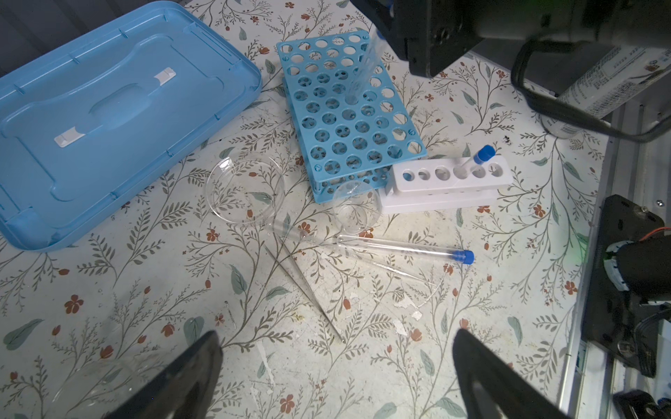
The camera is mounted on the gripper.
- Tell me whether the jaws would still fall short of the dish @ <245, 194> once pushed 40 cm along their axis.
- Nope
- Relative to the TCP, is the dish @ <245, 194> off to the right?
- Nope
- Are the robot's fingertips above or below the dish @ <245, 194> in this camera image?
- Below
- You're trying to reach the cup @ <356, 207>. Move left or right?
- Right
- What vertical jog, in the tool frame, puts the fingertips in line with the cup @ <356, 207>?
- Down: 4.4 cm
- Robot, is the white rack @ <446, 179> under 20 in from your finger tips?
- Yep
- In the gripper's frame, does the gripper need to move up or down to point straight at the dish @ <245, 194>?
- Down
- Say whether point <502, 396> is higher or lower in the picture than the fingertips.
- Lower
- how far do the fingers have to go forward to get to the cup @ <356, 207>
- 20.8 cm
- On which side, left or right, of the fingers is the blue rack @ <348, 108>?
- Right
